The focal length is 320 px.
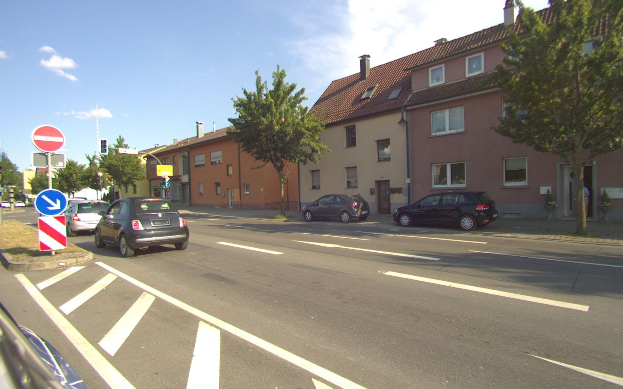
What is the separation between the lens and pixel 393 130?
1876 centimetres

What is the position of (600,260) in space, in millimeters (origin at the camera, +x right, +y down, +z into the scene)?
(6335, 1408, 6985)

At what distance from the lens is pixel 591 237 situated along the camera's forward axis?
387 inches

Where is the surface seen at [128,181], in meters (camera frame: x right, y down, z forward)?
(-22.68, -1.53, 41.24)

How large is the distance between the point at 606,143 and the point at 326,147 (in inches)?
471

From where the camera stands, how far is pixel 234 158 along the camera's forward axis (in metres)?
31.4

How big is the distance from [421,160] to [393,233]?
6.88 metres

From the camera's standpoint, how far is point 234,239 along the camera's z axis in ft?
36.6

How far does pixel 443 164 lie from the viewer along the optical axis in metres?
17.0

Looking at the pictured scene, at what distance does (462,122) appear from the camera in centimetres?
1669

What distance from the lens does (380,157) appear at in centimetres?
2011

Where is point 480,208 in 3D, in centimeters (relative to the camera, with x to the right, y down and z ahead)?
(644, 56, 1198)

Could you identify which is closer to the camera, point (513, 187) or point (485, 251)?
point (485, 251)

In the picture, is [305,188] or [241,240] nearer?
[241,240]

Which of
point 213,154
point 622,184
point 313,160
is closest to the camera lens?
point 622,184

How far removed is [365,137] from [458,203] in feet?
29.1

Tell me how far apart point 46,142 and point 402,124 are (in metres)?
15.4

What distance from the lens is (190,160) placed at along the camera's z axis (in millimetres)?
37531

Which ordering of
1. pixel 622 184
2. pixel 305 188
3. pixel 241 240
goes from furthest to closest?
1. pixel 305 188
2. pixel 622 184
3. pixel 241 240

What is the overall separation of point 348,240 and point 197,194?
96.5 ft

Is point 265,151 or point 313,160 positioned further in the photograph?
point 265,151

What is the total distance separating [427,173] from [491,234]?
6.67 metres

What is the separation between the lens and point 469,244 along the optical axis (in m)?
9.36
